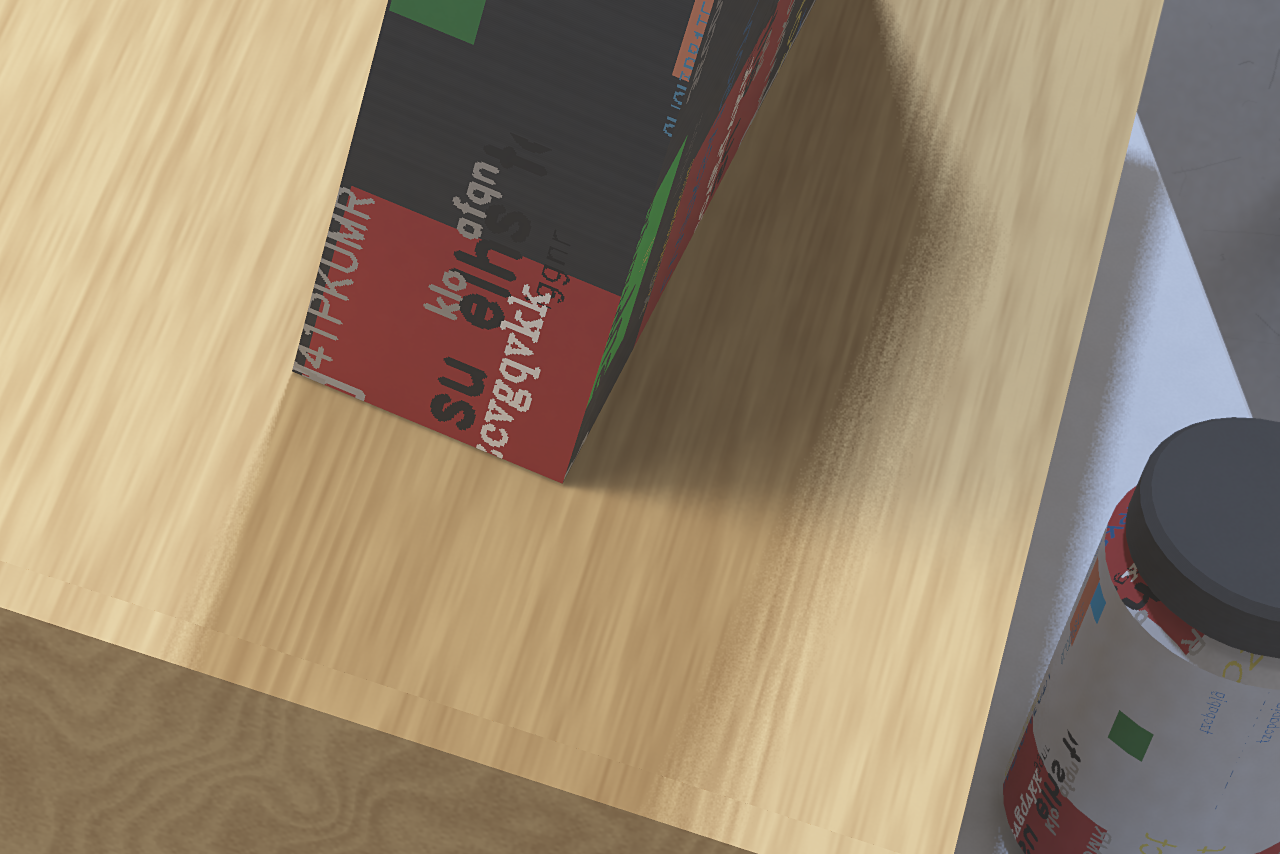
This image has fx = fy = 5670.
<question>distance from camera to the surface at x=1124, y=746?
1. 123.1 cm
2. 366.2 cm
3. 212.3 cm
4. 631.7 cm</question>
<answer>1.</answer>
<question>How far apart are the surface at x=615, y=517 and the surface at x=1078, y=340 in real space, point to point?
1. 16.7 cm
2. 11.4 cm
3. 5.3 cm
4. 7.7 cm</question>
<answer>2.</answer>
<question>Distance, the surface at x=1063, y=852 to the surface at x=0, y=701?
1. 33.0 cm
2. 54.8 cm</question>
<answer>1.</answer>
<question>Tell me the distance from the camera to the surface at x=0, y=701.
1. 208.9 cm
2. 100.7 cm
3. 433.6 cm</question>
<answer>2.</answer>
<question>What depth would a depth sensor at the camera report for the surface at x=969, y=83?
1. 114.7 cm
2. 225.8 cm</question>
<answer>1.</answer>
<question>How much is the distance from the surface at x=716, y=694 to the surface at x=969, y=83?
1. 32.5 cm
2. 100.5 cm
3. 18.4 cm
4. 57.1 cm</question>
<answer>3.</answer>
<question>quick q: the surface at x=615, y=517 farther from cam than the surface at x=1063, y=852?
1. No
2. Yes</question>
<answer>1.</answer>
